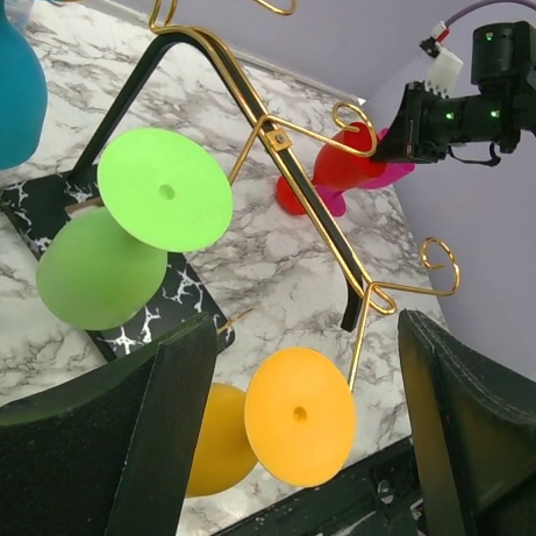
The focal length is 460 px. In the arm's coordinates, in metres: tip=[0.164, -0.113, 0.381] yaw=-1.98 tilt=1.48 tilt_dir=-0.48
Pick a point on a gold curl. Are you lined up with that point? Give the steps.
Gold curl: pixel (362, 323)
Where the gripper would land if lowered vertically: (30, 468)
Error right in the image ≈ 0.120 m
Error up in the image ≈ 0.070 m
Image right, in the arm's axes = (cos(yaw), sin(yaw)) = (cos(-1.98), sin(-1.98)) = (-0.398, -0.917)
Image up, in the arm's axes = (-sin(yaw), cos(yaw)) = (0.917, -0.398)
Move = error right × image right + error up × image up = 0.120 × (-0.398, -0.917) + 0.070 × (0.917, -0.398) = (0.016, -0.138) m
New position = tip + move = (0.164, -0.113) + (0.016, -0.138) = (0.180, -0.251) m
Length of the move = √(0.016² + (-0.138)²) = 0.139 m
Lined up (within 0.02 m)? 0.139 ≥ 0.02, so no
